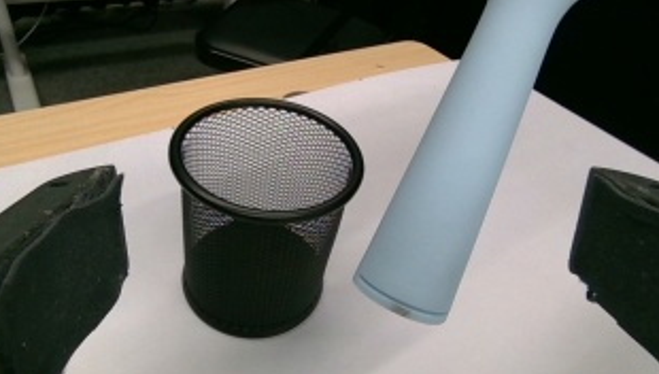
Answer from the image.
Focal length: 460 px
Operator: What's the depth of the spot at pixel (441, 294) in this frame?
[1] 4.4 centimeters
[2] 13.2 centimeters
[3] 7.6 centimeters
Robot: 2
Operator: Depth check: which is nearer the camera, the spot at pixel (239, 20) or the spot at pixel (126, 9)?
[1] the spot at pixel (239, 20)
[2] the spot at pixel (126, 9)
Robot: 1
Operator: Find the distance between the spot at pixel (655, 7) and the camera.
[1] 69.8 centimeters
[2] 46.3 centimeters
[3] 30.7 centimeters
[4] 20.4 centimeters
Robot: 1
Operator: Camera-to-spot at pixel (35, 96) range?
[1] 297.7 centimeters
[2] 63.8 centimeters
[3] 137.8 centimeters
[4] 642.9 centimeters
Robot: 3
